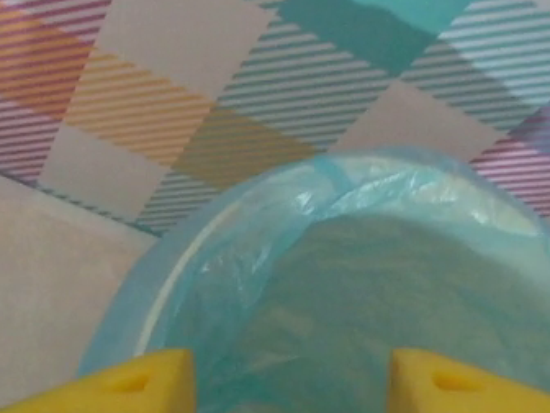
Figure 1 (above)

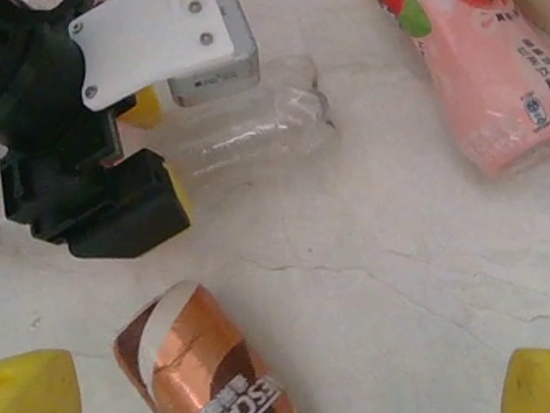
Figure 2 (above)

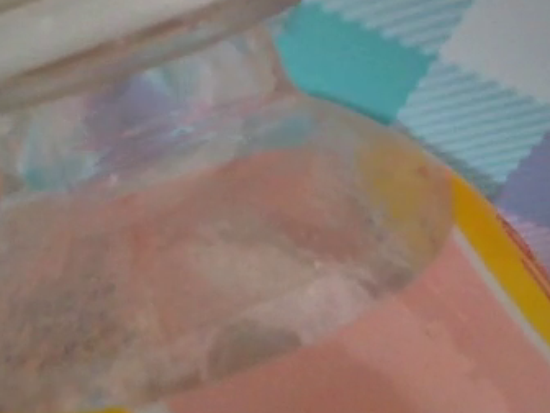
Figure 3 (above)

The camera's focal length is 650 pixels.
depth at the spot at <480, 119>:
39.1 cm
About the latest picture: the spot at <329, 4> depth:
35.0 cm
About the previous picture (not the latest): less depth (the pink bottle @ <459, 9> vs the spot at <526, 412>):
the spot at <526, 412>
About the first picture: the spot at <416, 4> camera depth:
35.0 cm
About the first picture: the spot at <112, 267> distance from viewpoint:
52.5 cm
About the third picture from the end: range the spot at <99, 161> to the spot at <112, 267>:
8.7 cm
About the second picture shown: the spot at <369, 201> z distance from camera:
36.5 cm
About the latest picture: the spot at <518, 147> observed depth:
40.2 cm
